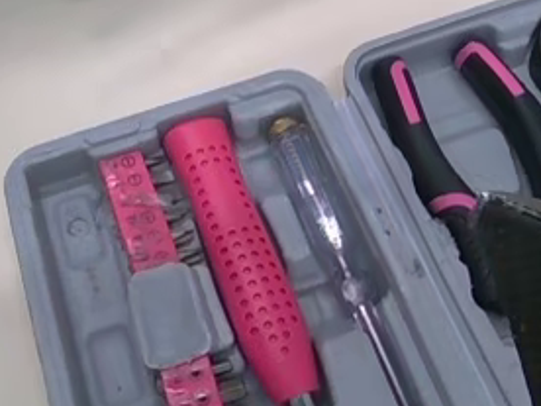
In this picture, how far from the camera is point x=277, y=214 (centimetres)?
The depth is 26.5 cm.
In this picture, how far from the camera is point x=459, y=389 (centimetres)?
The depth is 23.4 cm.
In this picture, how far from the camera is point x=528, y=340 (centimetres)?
The depth is 9.7 cm.
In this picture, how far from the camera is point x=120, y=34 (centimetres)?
The depth is 30.5 cm.
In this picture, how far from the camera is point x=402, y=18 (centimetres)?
The depth is 30.8 cm.
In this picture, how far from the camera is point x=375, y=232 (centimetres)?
The depth is 25.3 cm.
